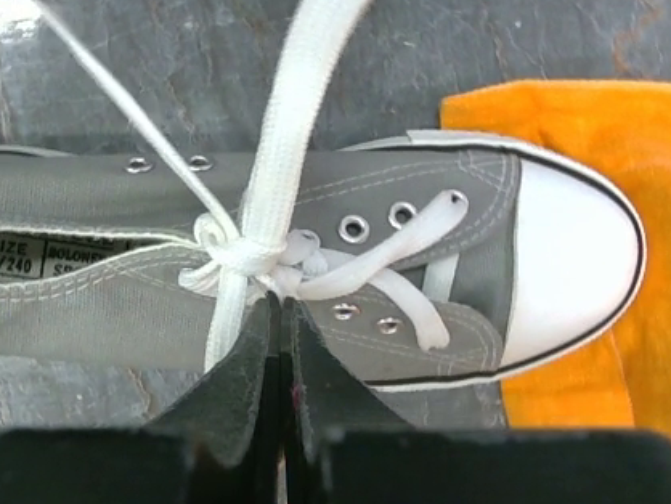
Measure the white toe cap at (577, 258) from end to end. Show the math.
Physical span ≈ 5.6 cm
Edges: (569, 347), (584, 182)
Span in the image = √((584 − 569)² + (347 − 182)²) = 166 px
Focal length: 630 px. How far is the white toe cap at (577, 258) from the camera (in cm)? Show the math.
Distance from the camera = focal length × physical span ÷ span in the image = 630 × 5.6 ÷ 166 = 21.3 cm
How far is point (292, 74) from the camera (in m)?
0.13
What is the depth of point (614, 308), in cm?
21.2
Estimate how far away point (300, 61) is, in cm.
12.9
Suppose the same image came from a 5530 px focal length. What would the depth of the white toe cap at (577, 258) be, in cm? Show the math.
Distance from the camera = focal length × physical span ÷ span in the image = 5530 × 5.6 ÷ 166 = 186.6 cm
